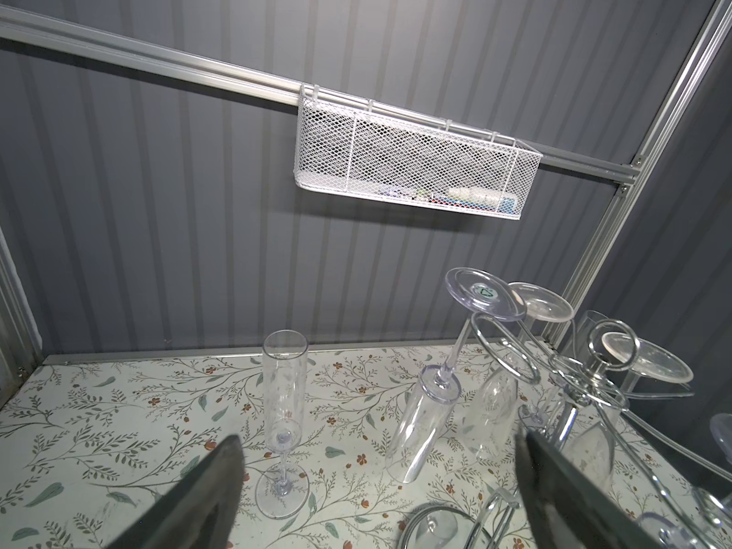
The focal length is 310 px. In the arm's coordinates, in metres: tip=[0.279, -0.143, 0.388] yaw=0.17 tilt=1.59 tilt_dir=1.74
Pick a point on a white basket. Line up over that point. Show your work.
White basket: at (369, 155)
Where the gripper would land: below the image
Error right in the image ≈ -0.018 m
Error up in the image ≈ 0.391 m
Image right, in the arm's axes = (cos(yaw), sin(yaw)) = (cos(0.17), sin(0.17)) = (0.986, 0.169)
Image up, in the arm's axes = (-sin(yaw), cos(yaw)) = (-0.169, 0.986)
Move = error right × image right + error up × image up = -0.018 × (0.986, 0.169) + 0.391 × (-0.169, 0.986) = (-0.084, 0.382) m
Target = tip + move = (0.279, -0.143) + (-0.084, 0.382) = (0.195, 0.239) m
Distance to move = √((-0.084)² + 0.382²) = 0.391 m
Lined up to begin with (within 0.02 m)? 0.391 ≥ 0.02, so no
